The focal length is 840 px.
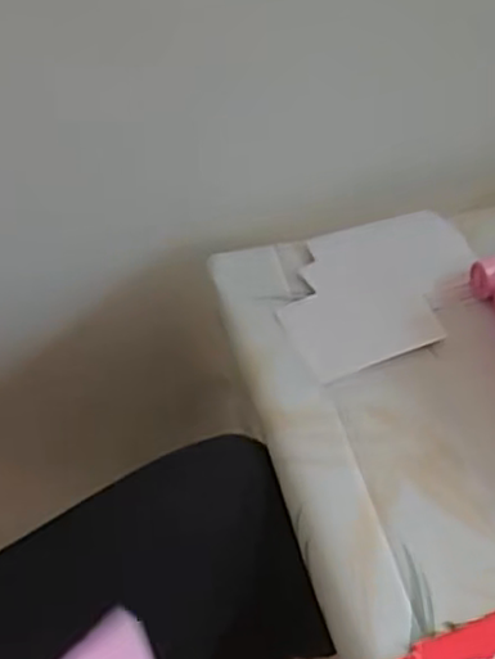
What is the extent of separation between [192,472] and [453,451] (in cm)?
17.3

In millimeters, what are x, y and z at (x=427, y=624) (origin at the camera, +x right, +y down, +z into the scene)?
(107, 176, 482)

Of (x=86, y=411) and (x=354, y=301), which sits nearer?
(x=354, y=301)

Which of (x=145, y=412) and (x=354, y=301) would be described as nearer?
(x=354, y=301)

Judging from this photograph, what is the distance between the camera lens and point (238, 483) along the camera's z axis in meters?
0.54

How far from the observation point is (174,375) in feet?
2.57

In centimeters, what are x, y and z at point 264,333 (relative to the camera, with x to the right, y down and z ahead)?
(1.3, 0.4, 61.7)

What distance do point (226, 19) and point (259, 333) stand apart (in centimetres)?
29.2

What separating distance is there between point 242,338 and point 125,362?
0.590ft

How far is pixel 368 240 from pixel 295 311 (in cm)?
8.2

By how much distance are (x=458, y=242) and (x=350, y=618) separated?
0.30 metres

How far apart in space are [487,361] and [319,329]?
0.12m

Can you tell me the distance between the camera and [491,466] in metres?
0.54

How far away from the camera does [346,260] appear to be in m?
0.64

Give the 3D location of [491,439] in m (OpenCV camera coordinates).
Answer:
(0.165, 0.074, 0.555)

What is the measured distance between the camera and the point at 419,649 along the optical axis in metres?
0.47

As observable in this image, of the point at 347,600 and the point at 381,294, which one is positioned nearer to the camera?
the point at 347,600

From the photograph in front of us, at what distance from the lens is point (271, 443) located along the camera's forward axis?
1.845 feet

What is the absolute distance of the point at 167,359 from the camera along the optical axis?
0.77 m

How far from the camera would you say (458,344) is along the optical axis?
23.68 inches

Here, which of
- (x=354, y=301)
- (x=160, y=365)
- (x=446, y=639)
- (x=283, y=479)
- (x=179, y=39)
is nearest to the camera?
(x=179, y=39)

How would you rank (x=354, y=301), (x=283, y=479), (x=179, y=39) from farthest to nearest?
(x=354, y=301)
(x=283, y=479)
(x=179, y=39)

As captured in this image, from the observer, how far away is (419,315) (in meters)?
0.61
